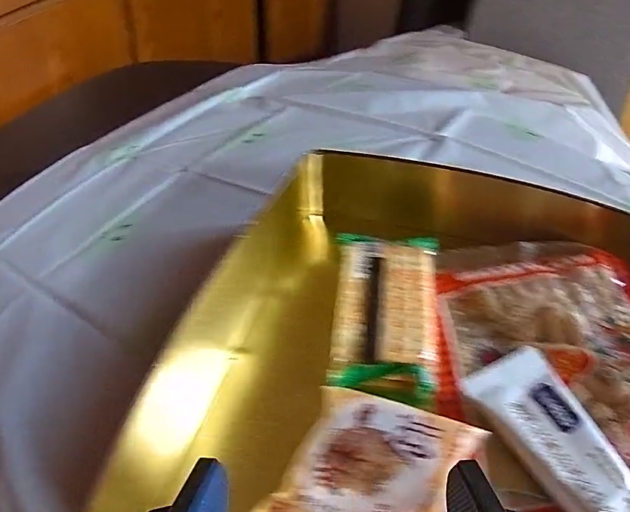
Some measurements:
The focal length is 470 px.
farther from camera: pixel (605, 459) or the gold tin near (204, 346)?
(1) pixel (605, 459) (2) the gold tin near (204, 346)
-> (2) the gold tin near (204, 346)
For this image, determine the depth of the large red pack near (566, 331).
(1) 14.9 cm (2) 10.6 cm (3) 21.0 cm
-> (3) 21.0 cm
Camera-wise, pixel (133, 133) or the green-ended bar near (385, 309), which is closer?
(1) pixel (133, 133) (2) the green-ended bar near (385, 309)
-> (2) the green-ended bar near (385, 309)
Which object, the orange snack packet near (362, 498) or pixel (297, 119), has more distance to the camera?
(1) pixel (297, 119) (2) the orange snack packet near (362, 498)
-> (1) pixel (297, 119)
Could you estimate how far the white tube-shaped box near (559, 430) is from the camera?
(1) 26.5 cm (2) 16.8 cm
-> (2) 16.8 cm
